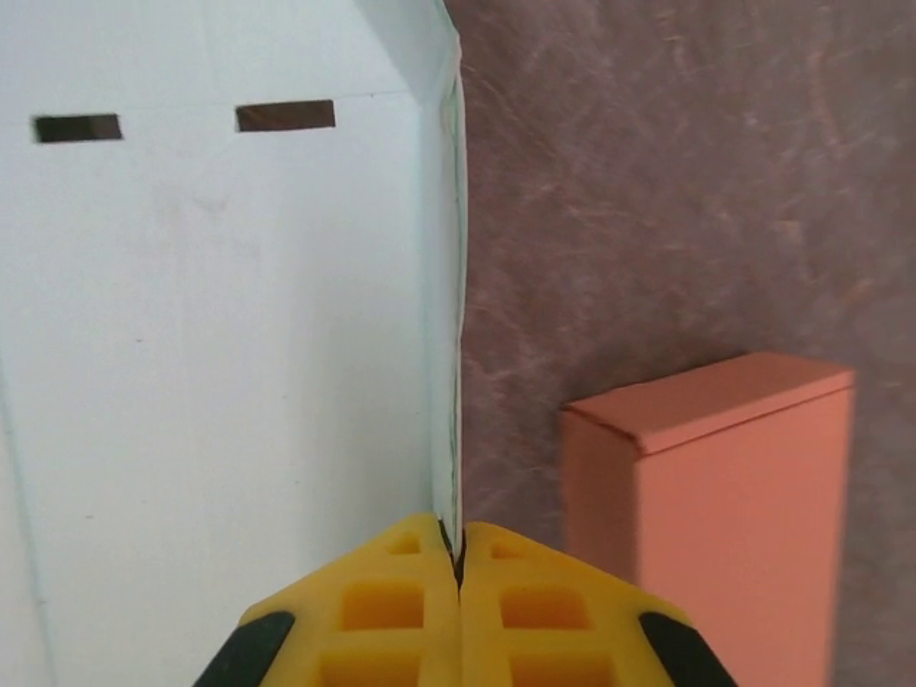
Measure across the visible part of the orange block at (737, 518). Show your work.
True size ≈ 11.3 cm
Edges: (562, 503), (842, 527)
Size in pixels = √((842 - 562)² + (527 - 503)²) = 281 px
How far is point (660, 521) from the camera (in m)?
0.176
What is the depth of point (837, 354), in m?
0.271
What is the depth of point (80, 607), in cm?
14.1
